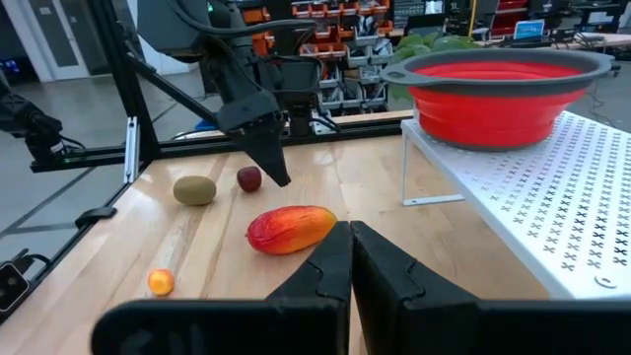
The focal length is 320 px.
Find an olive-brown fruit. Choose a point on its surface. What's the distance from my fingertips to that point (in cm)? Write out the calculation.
Where the fingertips would meet: at (347, 233), depth ≈ 10.9 cm
Olive-brown fruit: at (193, 187), depth ≈ 53.5 cm
Forward = object depth − fingertip depth = 53.5 − 10.9 = 42.6 cm
Right of the fingertips ≈ -21.8 cm
Down from the fingertips ≈ -0.4 cm
Distance = √(forward² + right² + down²) = √(42.6² + (-21.8)² + (-0.4)²) = 47.9 cm
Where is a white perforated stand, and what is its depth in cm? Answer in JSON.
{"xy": [546, 190], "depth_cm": 26.2}
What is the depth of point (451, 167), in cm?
31.2
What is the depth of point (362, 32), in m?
2.194
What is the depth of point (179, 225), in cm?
50.6
